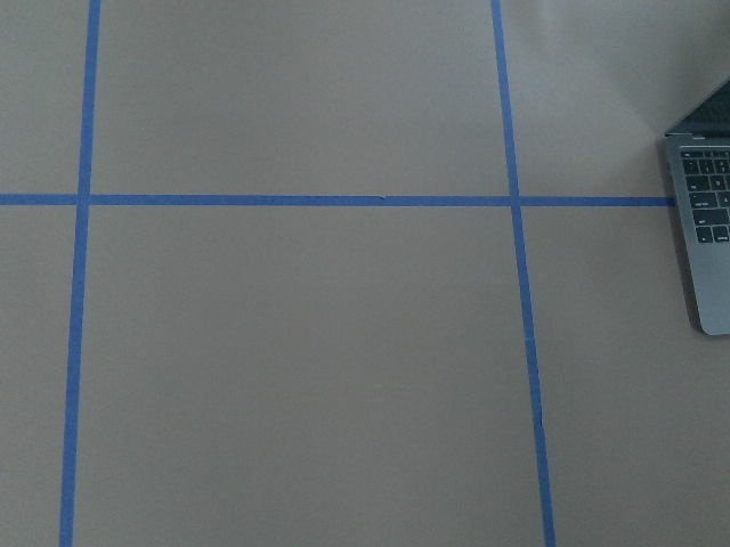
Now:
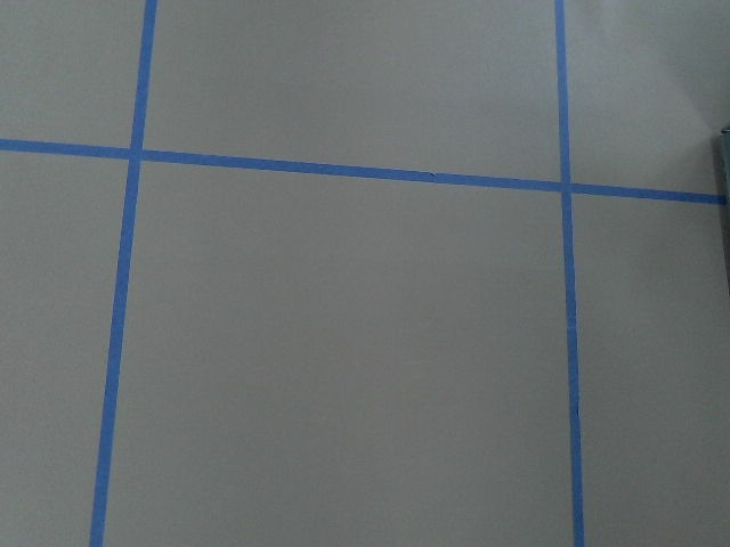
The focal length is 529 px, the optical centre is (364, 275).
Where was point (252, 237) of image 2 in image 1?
[205, 273]
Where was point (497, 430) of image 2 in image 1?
[463, 447]
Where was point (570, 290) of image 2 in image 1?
[526, 302]
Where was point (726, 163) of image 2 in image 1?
[671, 166]
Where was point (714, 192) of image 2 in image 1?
[662, 194]
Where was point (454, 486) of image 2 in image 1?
[423, 507]
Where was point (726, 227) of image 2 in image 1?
[676, 228]
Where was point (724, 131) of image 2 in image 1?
[668, 134]
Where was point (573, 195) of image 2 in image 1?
[522, 208]
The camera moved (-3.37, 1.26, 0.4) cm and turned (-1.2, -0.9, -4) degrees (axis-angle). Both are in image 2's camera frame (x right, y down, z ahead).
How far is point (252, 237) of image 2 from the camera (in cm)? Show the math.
Match in image 1: (205, 273)
Lens distortion: small
Without the rotation = (205, 273) rotated by (1.2, 0.9, 4) degrees = (215, 251)
Disparity in x = 215 − 252 = -37 px
Pixels from centre = 215 − 364 = -149 px
Depth = (focal length × move right − pixels from centre × move ahead) ÷ disparity = (529 × (-3.37) − (-149) × 0.4) ÷ (-37) = (-1782.73 − (-59.6)) ÷ (-37) = -1723.13 ÷ (-37) = 46.6 cm
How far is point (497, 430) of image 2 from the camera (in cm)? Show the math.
Match in image 1: (463, 447)
Lens distortion: small
Without the rotation = (463, 447) rotated by (1.2, 0.9, 4) degrees = (459, 442)
Disparity in x = 459 − 497 = -38 px
Pixels from centre = 459 − 364 = 95 px
Depth = (focal length × move right − pixels from centre × move ahead) ÷ disparity = (529 × (-3.37) − 95 × 0.4) ÷ (-38) = (-1782.73 − 38) ÷ (-38) = -1820.73 ÷ (-38) = 47.9 cm
